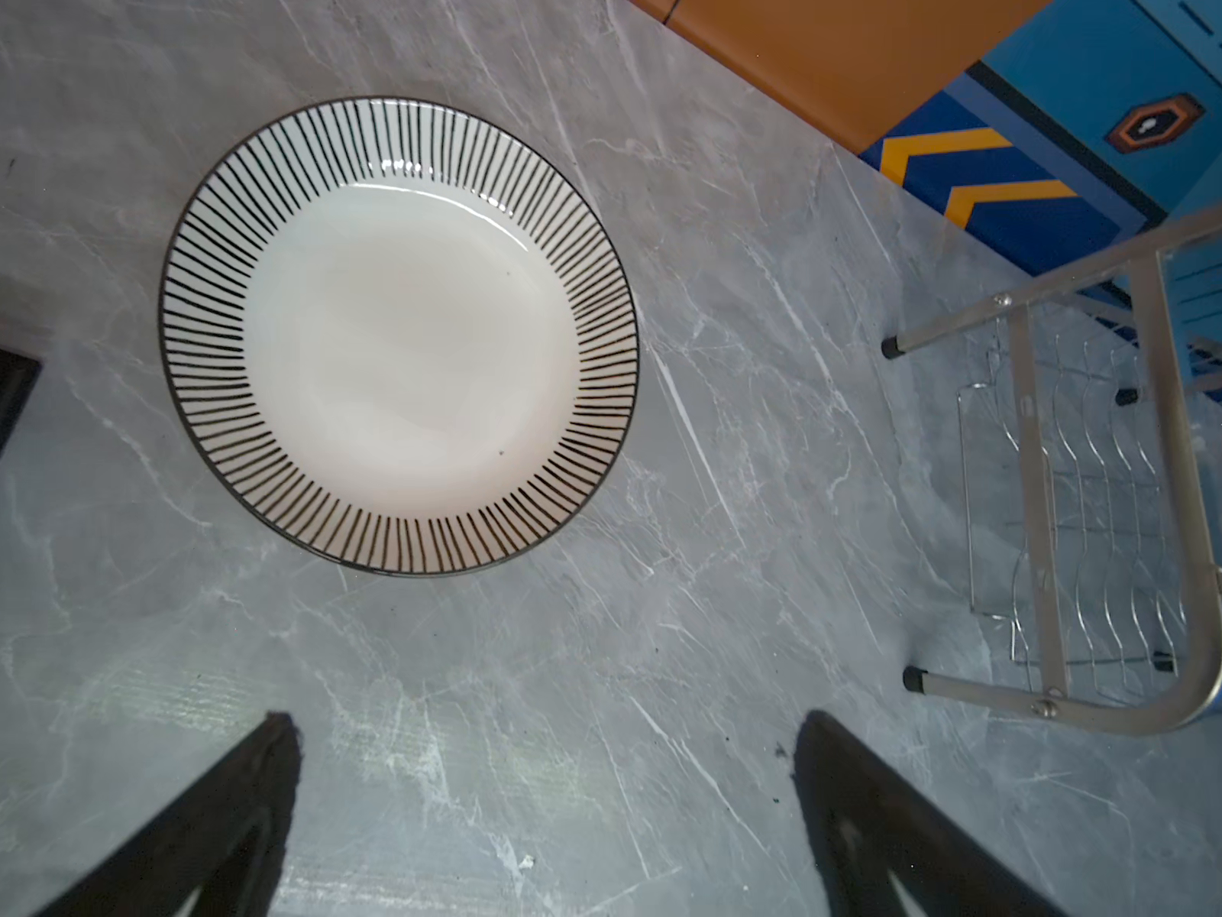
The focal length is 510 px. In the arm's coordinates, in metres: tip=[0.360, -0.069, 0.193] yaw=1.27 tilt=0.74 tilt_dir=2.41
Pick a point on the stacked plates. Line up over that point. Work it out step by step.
Stacked plates: pixel (399, 333)
Where the gripper would land: (426, 626)
Offset right in the image ≈ -0.022 m
Offset up in the image ≈ 0.140 m
Image right, in the arm's axes = (cos(yaw), sin(yaw)) = (cos(1.27), sin(1.27)) = (0.296, 0.955)
Image up, in the arm's axes = (-sin(yaw), cos(yaw)) = (-0.955, 0.296)
Move = offset right * image right + offset up * image up = -0.022 * (0.296, 0.955) + 0.140 * (-0.955, 0.296) = (-0.140, 0.020) m
New position = tip + move = (0.360, -0.069) + (-0.140, 0.020) = (0.220, -0.049) m
Distance to move = sqrt((-0.140)^2 + 0.020^2) = 0.141 m
Lined up to begin with (within 0.02 m)? 0.141 >= 0.02, so no
